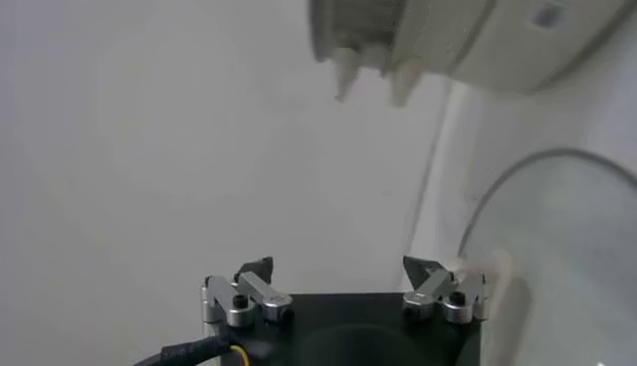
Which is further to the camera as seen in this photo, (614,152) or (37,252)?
(37,252)

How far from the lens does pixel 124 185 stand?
70.8cm

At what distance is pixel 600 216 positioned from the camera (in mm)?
210

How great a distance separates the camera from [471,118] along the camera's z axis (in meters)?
0.48

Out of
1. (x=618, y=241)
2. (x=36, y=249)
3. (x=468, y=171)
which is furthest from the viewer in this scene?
(x=36, y=249)

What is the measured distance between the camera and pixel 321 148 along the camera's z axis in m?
0.67

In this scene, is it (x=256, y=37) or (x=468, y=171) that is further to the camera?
(x=256, y=37)

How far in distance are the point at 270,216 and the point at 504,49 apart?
53.8 cm

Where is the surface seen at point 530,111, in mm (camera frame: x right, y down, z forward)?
(206, -73, 321)

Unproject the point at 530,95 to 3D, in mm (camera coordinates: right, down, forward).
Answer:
(210, -90, 325)

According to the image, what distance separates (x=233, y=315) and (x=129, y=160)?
2.216ft

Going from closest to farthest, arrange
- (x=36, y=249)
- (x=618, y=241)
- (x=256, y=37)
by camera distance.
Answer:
(x=618, y=241)
(x=256, y=37)
(x=36, y=249)

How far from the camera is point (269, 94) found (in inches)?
25.94

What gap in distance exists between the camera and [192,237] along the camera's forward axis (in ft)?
2.36

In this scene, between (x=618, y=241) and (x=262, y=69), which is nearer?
(x=618, y=241)

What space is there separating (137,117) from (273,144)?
294 mm

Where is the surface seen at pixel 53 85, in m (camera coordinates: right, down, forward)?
(-0.566, -0.213, 0.682)

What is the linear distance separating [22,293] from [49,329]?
0.10 m

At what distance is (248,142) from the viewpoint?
2.222 ft

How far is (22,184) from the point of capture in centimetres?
71.5

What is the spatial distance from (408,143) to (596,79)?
41.5 cm

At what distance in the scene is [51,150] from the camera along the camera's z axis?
0.70 meters

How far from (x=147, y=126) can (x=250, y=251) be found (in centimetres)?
34.2
